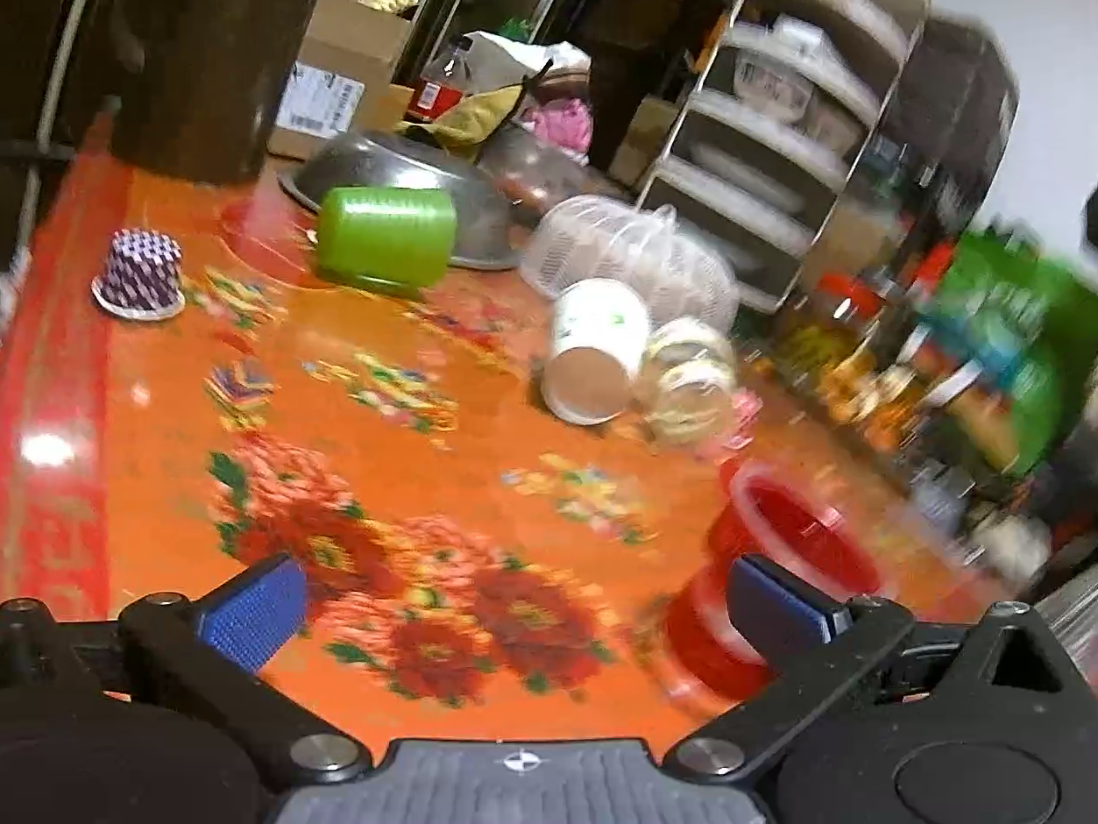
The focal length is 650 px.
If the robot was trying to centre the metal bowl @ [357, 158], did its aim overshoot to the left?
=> no
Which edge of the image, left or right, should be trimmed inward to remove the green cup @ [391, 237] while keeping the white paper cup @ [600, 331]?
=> left
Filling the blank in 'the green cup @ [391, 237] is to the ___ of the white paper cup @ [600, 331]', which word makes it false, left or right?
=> right
